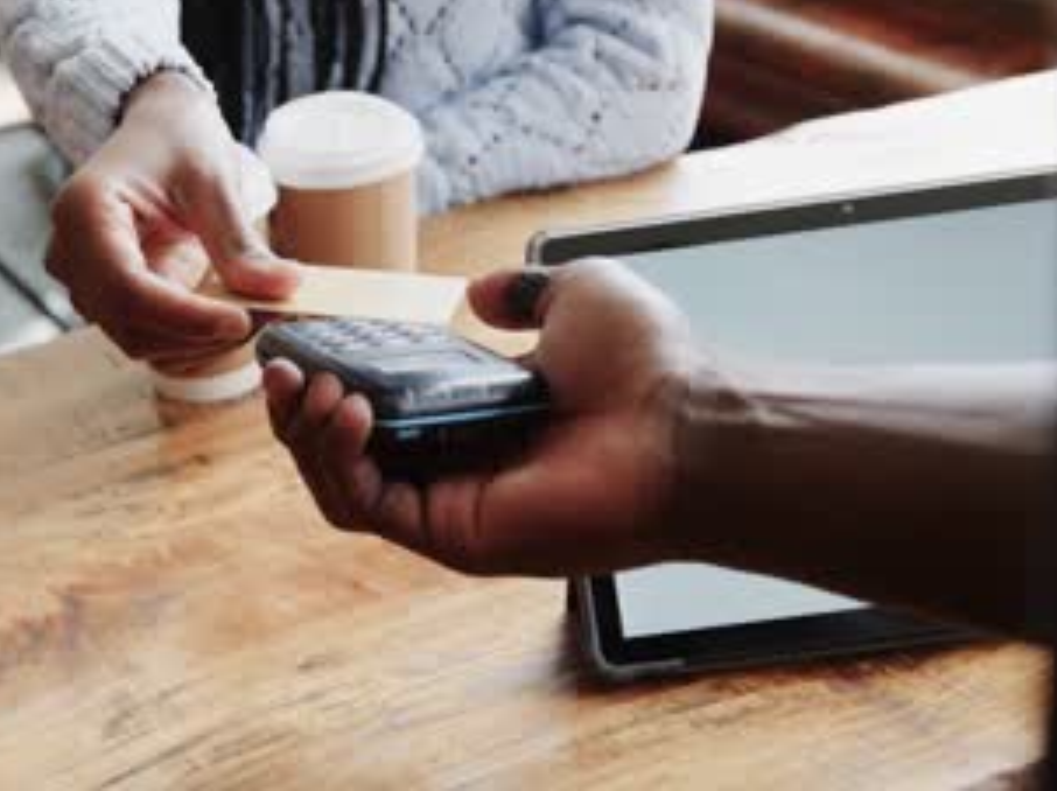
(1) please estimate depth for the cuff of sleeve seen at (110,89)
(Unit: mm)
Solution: 1158 millimeters
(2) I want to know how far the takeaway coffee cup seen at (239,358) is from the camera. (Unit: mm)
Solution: 1121 millimeters
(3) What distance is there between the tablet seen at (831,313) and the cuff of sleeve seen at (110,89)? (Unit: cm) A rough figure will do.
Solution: 35 centimeters
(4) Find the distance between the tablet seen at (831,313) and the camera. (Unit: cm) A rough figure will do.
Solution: 101 centimeters
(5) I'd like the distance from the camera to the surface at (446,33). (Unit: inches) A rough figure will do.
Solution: 52 inches
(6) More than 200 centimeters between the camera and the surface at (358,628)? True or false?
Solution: False
